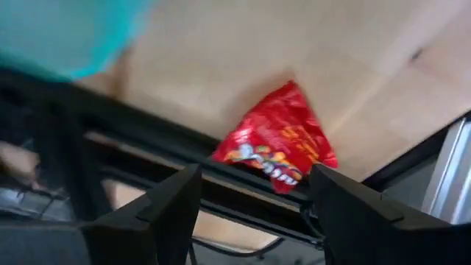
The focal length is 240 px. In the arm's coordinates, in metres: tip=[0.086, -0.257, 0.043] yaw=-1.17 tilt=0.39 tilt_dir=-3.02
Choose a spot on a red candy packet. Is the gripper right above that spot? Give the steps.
Red candy packet: at (277, 142)
Where the gripper would land: (262, 125)
Error right in the image: about 0.010 m
Error up in the image: about -0.012 m
Image right, in the arm's axes = (cos(yaw), sin(yaw)) = (cos(-1.17), sin(-1.17)) = (0.390, -0.921)
Image up, in the arm's axes = (-sin(yaw), cos(yaw)) = (0.921, 0.390)
Move = error right * image right + error up * image up = 0.010 * (0.390, -0.921) + (-0.012) * (0.921, 0.390) = (-0.007, -0.014) m
Goal = tip + move = (0.086, -0.257) + (-0.007, -0.014) = (0.079, -0.271) m
Length of the move = sqrt((-0.007)^2 + (-0.014)^2) = 0.016 m
Lined up (within 0.02 m)? 0.016 < 0.02, so yes
